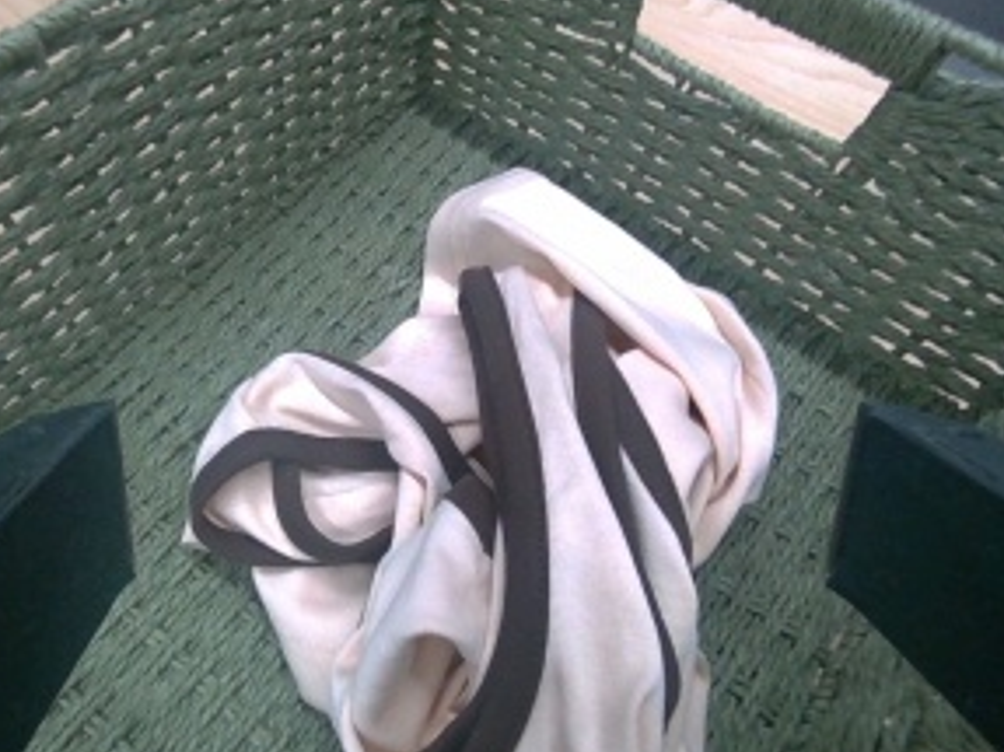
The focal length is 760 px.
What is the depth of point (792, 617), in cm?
23.3
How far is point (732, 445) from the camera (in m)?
0.204
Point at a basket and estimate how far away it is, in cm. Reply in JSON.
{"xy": [120, 211], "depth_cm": 23.5}
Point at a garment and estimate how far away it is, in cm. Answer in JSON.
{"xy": [470, 491], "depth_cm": 18.6}
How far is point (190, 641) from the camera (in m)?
0.224
